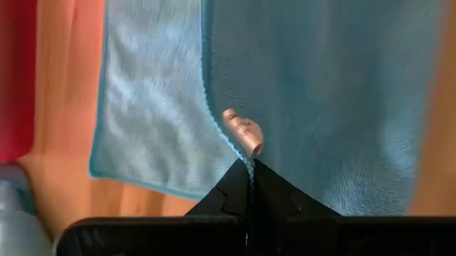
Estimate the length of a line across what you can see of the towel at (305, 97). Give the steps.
True size ≈ 24.2 cm
Opposite edges: (101, 77), (424, 110)
Size in the image = sqrt((424 - 101)^2 + (110 - 77)^2) = 325 px
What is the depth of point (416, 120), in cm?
13.3
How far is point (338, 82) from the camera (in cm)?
14.3
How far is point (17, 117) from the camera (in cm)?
22.8
